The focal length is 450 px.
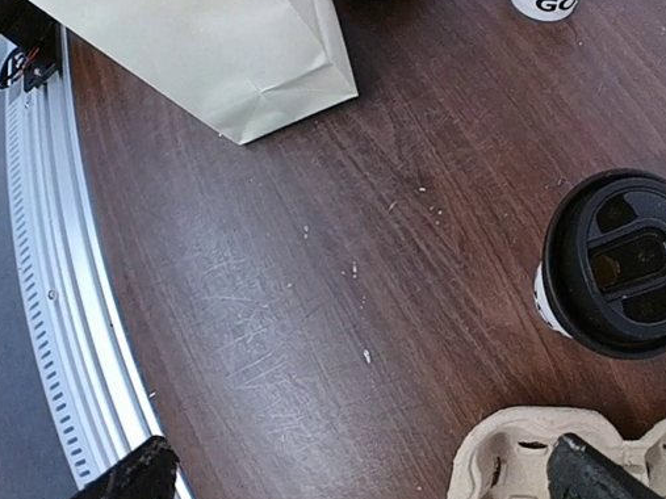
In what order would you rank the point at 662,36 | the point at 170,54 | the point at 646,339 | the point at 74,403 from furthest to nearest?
the point at 74,403 > the point at 662,36 > the point at 170,54 > the point at 646,339

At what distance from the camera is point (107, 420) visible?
1.128 feet

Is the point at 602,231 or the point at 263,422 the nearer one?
the point at 602,231

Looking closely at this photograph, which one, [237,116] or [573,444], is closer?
[573,444]

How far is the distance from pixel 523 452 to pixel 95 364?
0.357m

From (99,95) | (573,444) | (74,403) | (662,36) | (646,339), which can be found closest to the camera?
(573,444)

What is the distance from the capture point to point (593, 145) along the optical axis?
0.944 feet

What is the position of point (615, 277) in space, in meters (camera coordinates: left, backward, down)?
(-0.119, -0.162, 0.013)

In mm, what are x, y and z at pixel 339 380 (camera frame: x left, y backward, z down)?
(-4, -303, 91)

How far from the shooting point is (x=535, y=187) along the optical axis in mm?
294

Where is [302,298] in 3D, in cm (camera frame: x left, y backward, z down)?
(2.2, -32.2, 3.6)

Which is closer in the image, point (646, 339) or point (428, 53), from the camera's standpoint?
point (646, 339)

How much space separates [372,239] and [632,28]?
299 millimetres

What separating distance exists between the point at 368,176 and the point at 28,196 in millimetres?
395

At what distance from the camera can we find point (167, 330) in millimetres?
347

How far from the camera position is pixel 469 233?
30.0 cm

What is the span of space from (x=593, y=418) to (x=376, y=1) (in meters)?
0.375

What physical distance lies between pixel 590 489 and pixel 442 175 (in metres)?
0.266

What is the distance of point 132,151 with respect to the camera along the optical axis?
399 mm

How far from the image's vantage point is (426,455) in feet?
0.906

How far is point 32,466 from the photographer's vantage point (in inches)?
14.04

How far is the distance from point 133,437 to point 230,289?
0.160 metres

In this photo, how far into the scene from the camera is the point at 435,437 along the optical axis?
277 millimetres
